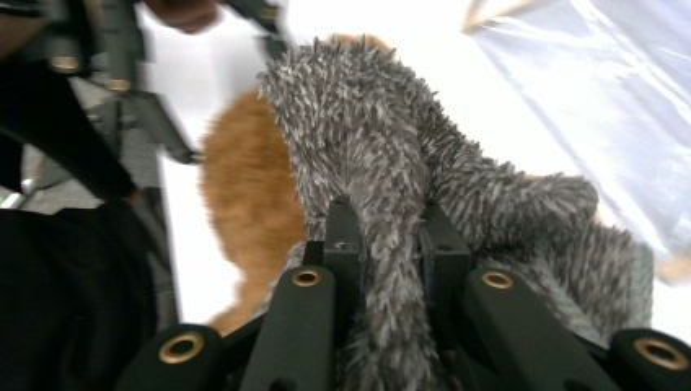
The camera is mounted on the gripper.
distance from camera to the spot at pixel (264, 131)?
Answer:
~18.4 cm
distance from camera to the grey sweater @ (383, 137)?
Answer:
~10.3 cm
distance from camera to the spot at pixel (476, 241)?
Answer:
~10.5 cm
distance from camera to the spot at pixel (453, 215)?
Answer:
~10.9 cm
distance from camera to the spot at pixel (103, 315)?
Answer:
~29.8 cm
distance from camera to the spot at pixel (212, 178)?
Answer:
~18.3 cm
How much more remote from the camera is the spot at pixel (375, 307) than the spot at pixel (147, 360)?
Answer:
~2.1 cm
